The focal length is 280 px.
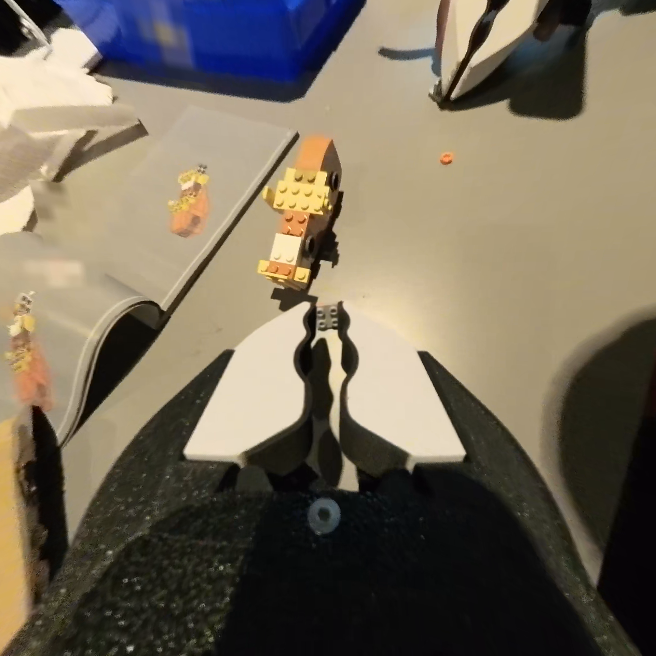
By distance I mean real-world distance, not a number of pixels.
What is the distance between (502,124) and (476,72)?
40 mm

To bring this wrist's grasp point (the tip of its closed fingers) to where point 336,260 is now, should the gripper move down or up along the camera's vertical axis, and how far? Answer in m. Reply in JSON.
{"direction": "up", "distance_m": 0.035}

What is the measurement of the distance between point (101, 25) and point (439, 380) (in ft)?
1.560

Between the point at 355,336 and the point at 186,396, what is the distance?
0.189ft

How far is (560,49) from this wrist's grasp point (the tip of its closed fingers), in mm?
294

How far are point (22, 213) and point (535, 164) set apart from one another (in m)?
0.421

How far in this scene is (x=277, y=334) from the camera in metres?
0.102

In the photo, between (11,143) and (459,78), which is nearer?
(459,78)

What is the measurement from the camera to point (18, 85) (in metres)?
0.264

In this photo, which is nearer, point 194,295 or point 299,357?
point 299,357

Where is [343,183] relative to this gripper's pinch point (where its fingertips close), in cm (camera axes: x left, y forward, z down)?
(-1.3, 6.8, -10.0)

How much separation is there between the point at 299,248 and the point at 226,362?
90 mm

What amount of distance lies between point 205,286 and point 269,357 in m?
0.134

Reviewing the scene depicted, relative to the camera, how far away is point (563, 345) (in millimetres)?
148

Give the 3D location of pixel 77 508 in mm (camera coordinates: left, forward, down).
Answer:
(145, 160, 104)

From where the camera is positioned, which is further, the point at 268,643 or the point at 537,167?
the point at 537,167

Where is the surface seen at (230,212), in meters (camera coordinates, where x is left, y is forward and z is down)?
(0.076, 0.214, -0.090)

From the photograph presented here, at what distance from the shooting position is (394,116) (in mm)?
226

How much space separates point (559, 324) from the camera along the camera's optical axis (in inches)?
5.97

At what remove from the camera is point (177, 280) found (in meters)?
0.198

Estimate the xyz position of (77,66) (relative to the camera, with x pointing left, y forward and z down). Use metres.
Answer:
(0.302, 0.331, -0.315)

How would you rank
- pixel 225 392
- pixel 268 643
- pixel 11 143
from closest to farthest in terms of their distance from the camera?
pixel 268 643 < pixel 225 392 < pixel 11 143

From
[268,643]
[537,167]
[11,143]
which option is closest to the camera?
[268,643]

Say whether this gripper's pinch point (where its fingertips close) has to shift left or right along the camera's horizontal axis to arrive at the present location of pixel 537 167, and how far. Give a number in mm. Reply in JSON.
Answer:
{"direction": "right", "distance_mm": 143}

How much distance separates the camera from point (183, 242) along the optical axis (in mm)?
211

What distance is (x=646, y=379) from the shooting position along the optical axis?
13.6cm

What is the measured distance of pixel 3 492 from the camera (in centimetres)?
15.9
